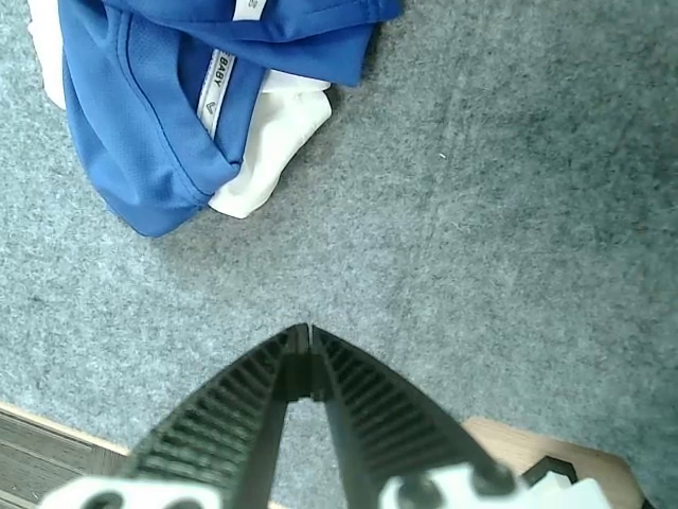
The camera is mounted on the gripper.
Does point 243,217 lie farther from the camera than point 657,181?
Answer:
Yes
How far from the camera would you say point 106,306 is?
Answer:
As far as I can tell, point 106,306 is 0.293 m from the camera.
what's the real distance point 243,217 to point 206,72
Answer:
The distance of point 243,217 from point 206,72 is about 0.081 m.
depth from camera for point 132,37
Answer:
The camera's distance to point 132,37 comes out to 0.197 m.
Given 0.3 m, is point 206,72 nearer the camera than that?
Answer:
Yes
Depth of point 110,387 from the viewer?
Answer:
In this image, the depth of point 110,387 is roughly 0.300 m.
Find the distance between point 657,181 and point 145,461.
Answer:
Point 657,181 and point 145,461 sit about 0.240 m from each other.
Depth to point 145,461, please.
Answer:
The camera's distance to point 145,461 comes out to 0.083 m.
